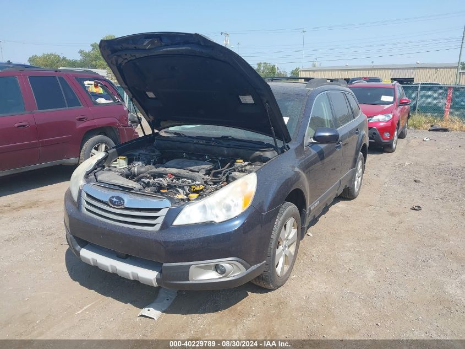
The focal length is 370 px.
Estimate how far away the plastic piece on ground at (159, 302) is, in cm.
307.4
